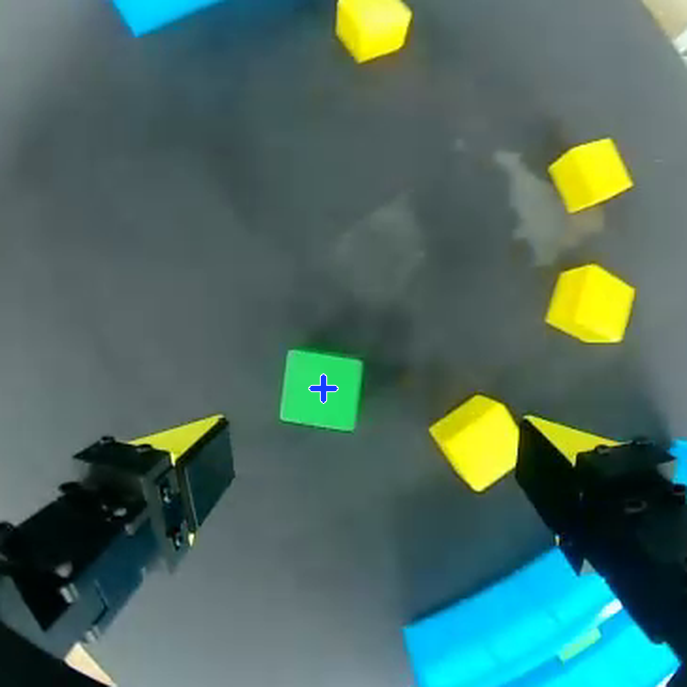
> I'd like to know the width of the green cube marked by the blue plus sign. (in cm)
3.1cm
